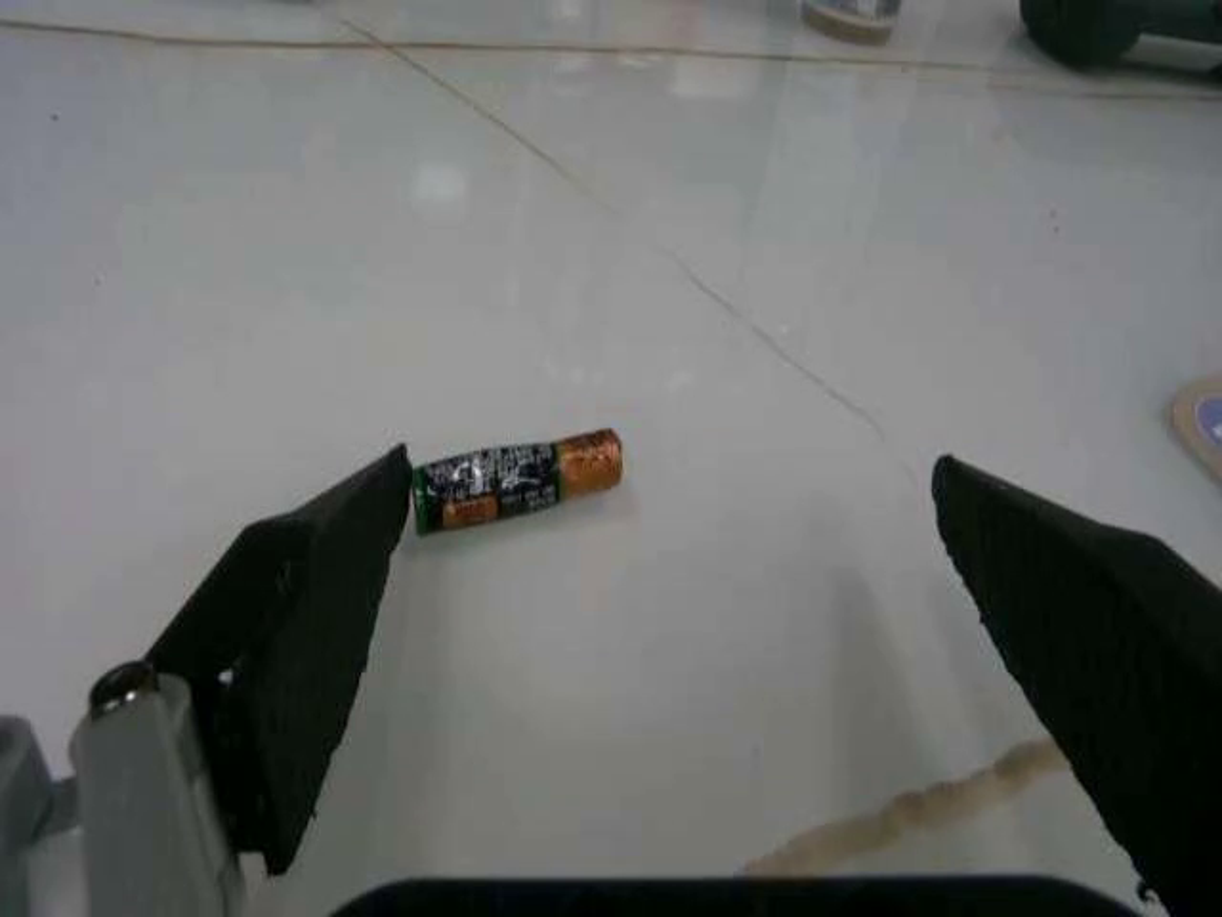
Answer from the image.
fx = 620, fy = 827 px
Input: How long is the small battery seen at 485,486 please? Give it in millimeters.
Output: 41 mm
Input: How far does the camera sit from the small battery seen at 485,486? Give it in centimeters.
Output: 11.7 cm
